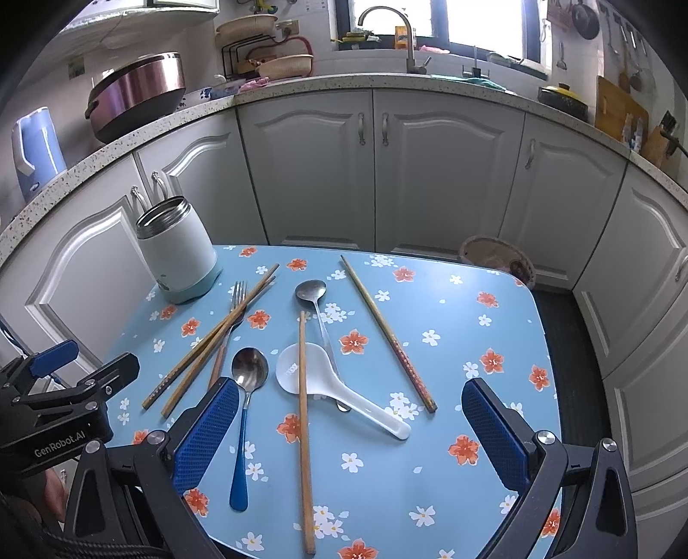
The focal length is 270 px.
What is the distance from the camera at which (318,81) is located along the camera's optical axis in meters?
0.55

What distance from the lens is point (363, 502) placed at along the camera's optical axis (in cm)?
17.0

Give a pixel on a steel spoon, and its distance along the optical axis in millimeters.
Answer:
[313, 301], 302 millimeters

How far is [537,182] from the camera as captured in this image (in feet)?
2.07

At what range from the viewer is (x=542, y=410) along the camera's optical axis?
0.661ft

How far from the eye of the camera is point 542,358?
242 millimetres

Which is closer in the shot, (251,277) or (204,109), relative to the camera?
(251,277)

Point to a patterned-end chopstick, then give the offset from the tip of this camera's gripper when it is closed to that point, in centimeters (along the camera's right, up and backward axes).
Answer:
(387, 331), offset (4.2, 0.9, -14.9)

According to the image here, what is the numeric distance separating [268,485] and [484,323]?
28.3 centimetres

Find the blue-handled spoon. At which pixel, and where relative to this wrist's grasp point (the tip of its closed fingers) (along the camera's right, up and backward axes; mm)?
(243, 434), offset (-96, -83, -82)

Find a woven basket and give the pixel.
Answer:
(499, 258)

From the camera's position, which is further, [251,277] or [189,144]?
[189,144]

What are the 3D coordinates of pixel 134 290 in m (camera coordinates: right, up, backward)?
(-0.486, 0.035, -0.467)

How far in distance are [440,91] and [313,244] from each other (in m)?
0.74

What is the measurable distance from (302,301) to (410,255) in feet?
2.47

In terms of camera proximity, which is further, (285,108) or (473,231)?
(473,231)

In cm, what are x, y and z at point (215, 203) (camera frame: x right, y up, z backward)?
(-40.7, 31.7, -71.3)

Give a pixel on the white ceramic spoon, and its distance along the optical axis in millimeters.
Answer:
(340, 387), 230 millimeters

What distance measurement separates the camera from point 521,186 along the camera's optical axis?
2.176ft

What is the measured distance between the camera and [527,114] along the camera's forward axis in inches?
18.90

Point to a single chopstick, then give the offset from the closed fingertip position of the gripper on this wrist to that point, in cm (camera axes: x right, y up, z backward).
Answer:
[304, 430], offset (-3.6, -6.9, -7.6)

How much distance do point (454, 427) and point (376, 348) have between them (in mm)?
113

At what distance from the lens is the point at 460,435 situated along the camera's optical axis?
20.1cm
